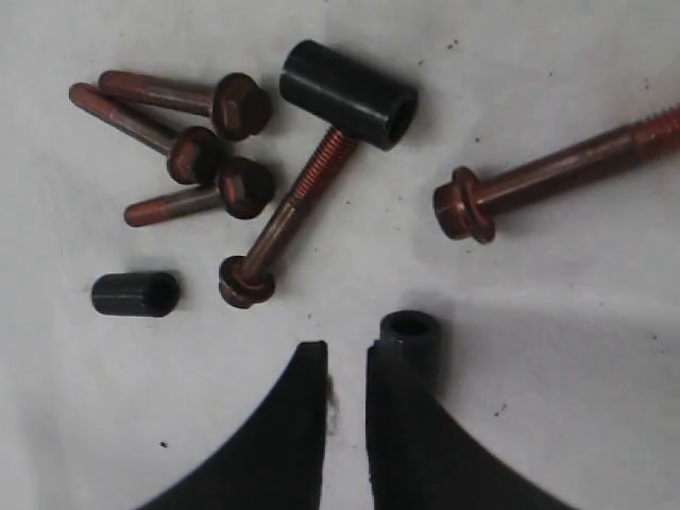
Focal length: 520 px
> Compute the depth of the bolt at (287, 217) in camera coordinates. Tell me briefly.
Roughly 16.3 centimetres.
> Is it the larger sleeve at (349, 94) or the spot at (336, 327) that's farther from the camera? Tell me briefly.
The more distant is the spot at (336, 327).
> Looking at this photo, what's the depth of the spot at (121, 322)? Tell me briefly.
That's 23.7 centimetres.
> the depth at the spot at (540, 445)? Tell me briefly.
Looks like 14.9 centimetres.
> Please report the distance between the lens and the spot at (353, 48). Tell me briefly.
The depth is 14.7 centimetres.
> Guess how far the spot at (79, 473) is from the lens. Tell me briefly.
Looks like 29.7 centimetres.
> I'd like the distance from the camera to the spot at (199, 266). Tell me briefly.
The spot at (199, 266) sits about 20.2 centimetres away.
